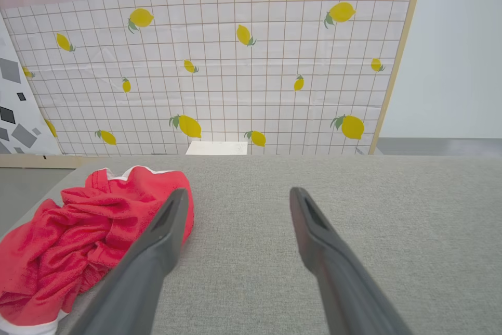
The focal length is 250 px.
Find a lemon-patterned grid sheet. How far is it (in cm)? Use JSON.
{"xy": [157, 73], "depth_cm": 85.9}
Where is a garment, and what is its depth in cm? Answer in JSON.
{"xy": [50, 259], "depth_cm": 21.0}
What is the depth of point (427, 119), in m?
1.05
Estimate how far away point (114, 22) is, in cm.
78.0
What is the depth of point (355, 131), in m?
0.91
